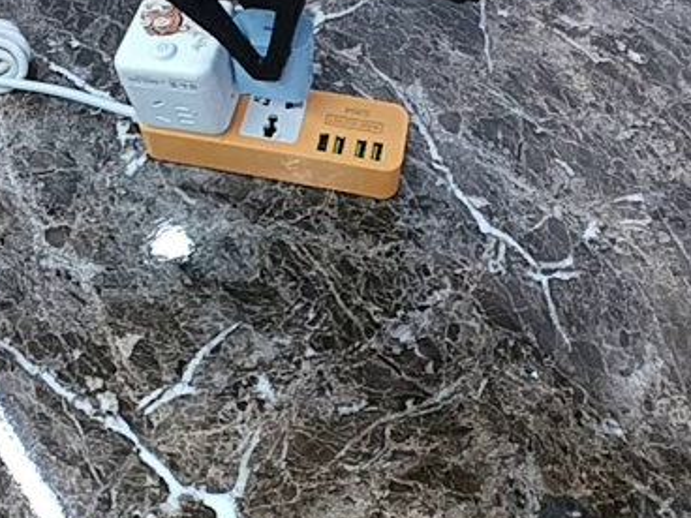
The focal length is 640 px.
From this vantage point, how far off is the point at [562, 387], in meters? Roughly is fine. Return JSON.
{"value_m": 0.34}

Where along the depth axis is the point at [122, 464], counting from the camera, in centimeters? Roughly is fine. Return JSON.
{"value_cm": 31}

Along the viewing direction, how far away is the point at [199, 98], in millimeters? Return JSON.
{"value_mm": 325}

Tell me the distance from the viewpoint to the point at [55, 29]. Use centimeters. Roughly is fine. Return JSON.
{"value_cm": 43}

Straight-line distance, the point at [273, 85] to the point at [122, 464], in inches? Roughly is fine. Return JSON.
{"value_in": 9}

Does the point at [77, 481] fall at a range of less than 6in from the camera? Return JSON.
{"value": false}

